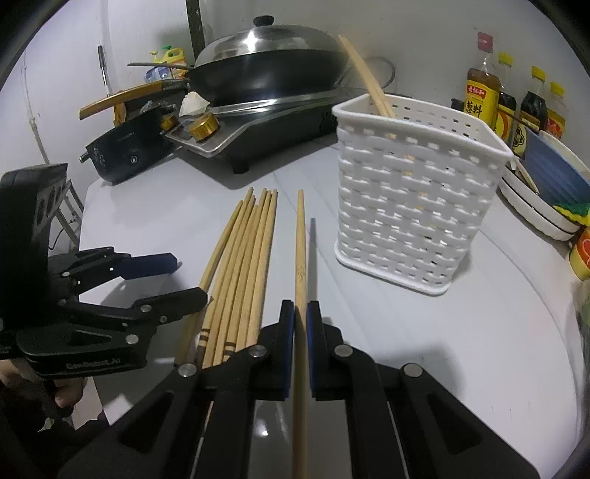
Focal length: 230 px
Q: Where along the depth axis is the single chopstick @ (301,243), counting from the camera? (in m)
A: About 0.161 m
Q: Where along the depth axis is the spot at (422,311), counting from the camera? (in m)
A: About 0.142 m
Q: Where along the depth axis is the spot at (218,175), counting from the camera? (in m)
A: About 0.318 m
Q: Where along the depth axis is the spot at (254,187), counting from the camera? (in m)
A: About 0.279 m
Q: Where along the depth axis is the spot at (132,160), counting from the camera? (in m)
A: About 0.375 m
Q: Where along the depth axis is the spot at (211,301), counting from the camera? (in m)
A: About 0.161 m
